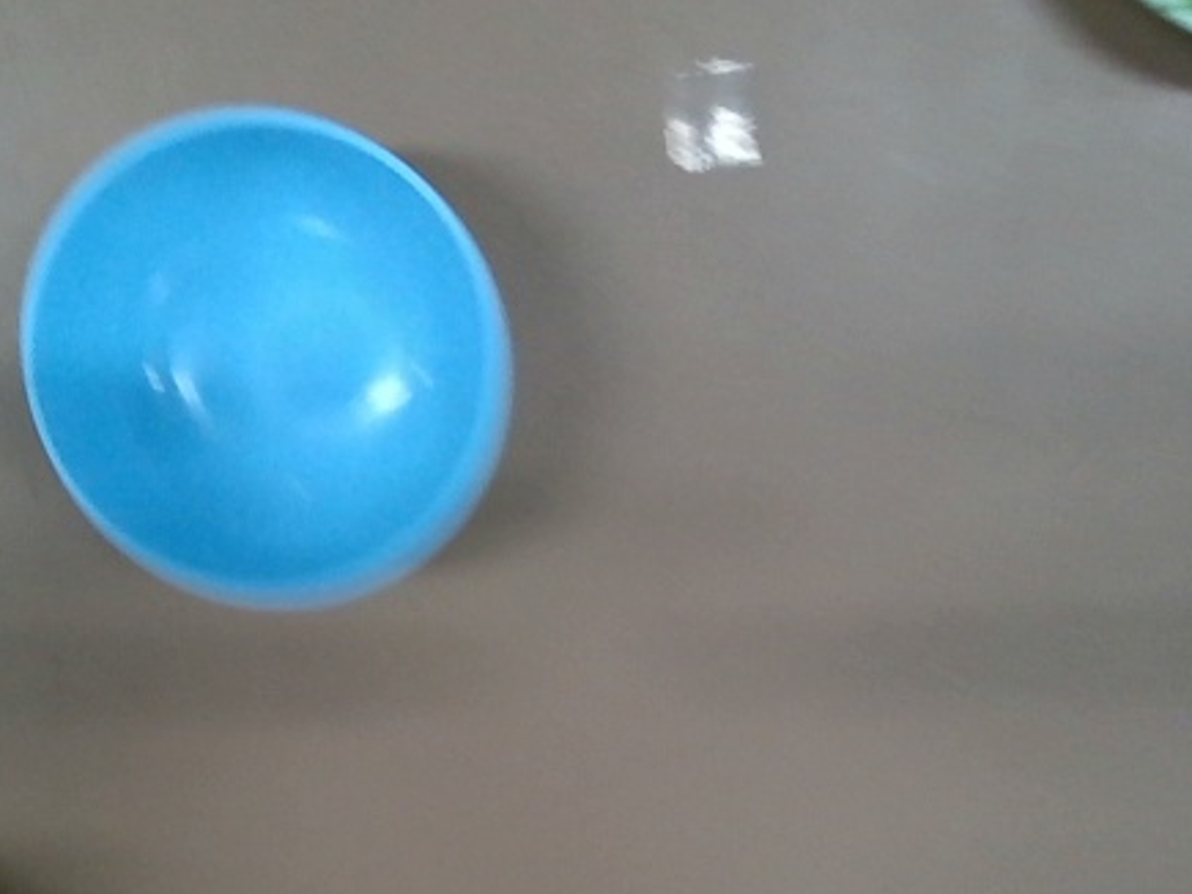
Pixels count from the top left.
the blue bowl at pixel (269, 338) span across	14.0 cm
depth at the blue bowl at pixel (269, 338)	35.0 cm
